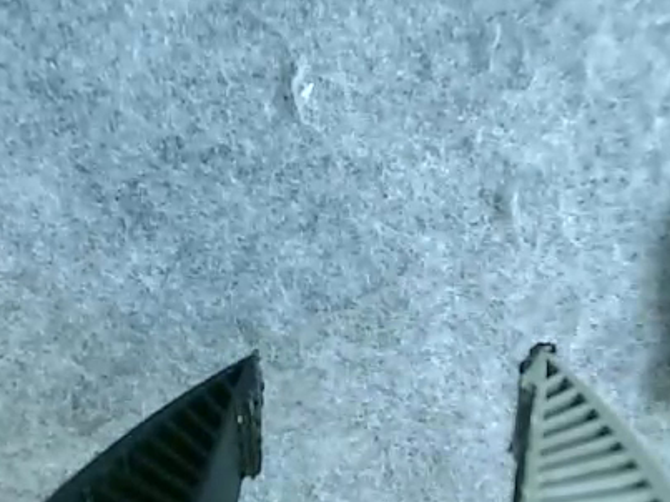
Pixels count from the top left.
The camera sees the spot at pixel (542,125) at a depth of 139 mm.
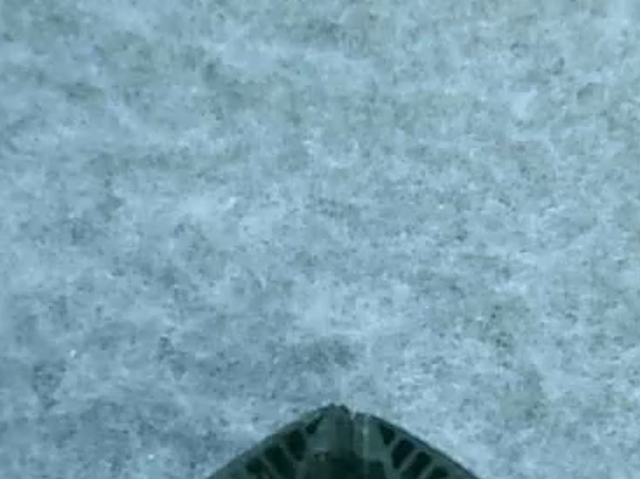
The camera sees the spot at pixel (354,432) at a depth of 118 mm.
